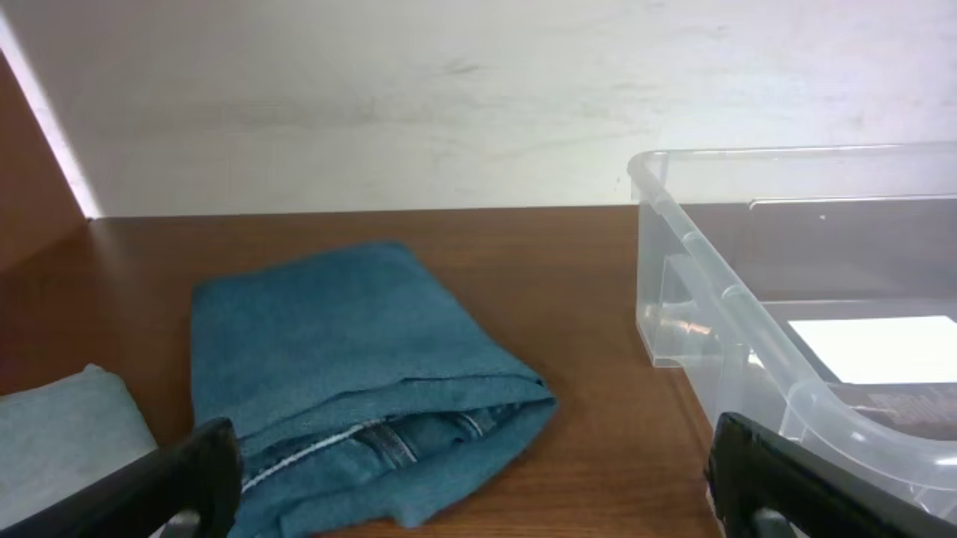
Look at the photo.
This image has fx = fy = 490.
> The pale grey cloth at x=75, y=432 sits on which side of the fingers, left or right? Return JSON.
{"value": "left"}
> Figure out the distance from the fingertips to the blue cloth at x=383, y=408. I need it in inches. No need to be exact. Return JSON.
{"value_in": 7}
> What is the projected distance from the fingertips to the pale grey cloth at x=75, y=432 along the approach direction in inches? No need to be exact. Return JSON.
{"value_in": 5}
